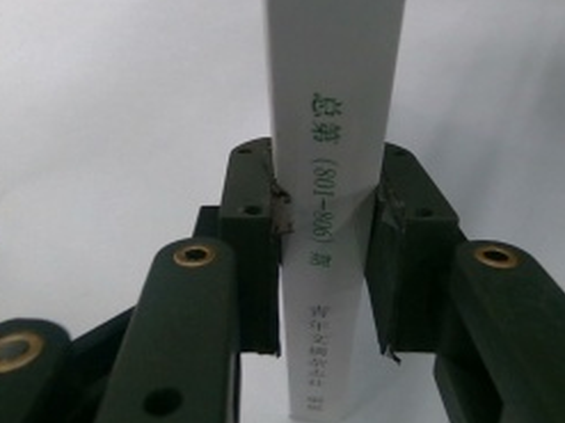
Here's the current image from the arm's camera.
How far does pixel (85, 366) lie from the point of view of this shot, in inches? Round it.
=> 3 inches
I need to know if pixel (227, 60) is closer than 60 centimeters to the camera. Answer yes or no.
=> yes
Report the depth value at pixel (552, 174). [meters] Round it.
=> 0.23 meters
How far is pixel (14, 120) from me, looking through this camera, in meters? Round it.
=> 0.27 meters
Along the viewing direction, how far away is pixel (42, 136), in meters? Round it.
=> 0.26 meters
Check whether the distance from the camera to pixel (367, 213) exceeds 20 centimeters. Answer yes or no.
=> no
